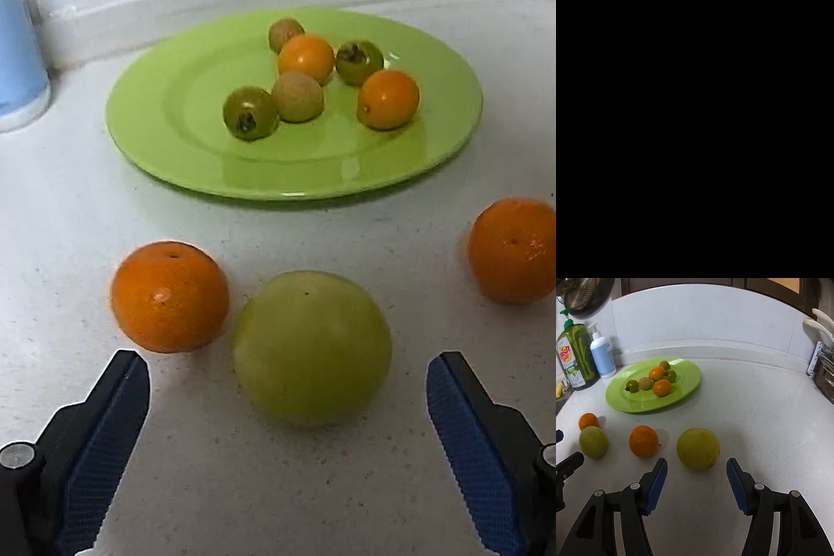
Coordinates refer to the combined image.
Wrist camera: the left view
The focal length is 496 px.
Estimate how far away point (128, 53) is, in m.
0.370
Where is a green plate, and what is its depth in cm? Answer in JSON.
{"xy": [165, 135], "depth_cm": 25.3}
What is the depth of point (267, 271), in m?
0.203
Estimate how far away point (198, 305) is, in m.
0.159
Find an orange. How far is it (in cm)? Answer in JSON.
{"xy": [171, 298], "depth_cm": 15.6}
